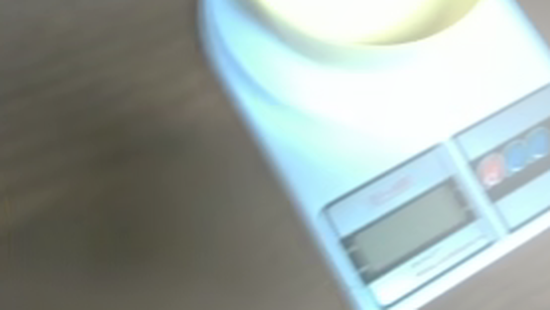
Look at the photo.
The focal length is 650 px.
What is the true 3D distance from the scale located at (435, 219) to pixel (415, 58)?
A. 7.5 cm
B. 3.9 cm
A
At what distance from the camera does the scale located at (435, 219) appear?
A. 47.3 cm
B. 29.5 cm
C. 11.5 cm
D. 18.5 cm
B
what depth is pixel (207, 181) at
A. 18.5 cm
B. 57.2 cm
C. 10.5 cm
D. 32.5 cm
D
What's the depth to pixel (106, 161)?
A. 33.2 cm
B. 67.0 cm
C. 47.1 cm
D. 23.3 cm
A
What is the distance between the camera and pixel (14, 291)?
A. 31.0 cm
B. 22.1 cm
A
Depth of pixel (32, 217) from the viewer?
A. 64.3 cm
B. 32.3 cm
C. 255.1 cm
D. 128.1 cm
B
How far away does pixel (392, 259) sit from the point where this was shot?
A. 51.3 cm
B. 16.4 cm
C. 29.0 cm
C
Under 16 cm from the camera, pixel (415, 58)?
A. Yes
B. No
B
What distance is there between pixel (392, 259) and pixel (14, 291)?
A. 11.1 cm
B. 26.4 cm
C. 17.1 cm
C
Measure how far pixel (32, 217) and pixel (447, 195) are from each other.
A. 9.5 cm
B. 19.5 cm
B
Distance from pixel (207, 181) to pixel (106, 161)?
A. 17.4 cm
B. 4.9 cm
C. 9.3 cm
B
